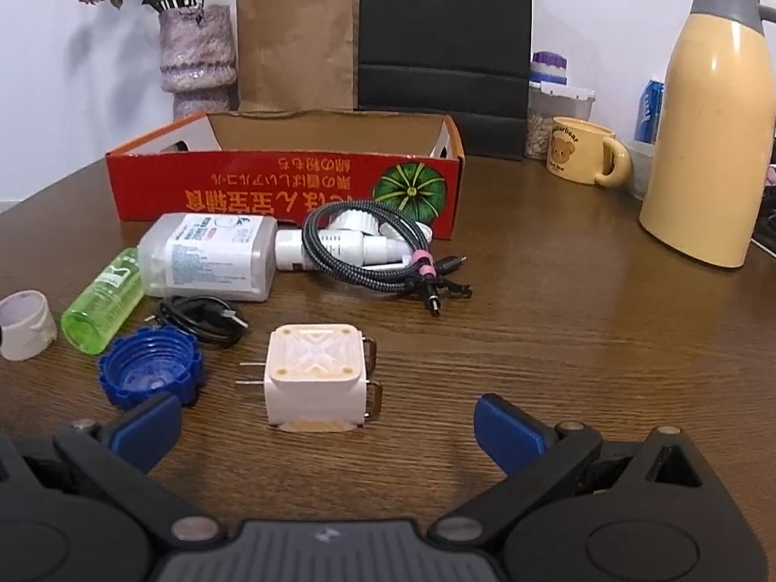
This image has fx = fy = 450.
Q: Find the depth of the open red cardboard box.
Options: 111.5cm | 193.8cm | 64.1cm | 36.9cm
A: 36.9cm
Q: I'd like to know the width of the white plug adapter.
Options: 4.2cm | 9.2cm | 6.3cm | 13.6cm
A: 4.2cm
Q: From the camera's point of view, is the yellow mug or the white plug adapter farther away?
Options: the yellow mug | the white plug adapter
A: the yellow mug
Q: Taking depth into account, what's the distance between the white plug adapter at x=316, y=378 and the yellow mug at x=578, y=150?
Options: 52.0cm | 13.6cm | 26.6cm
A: 52.0cm
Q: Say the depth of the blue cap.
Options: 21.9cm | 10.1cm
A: 21.9cm
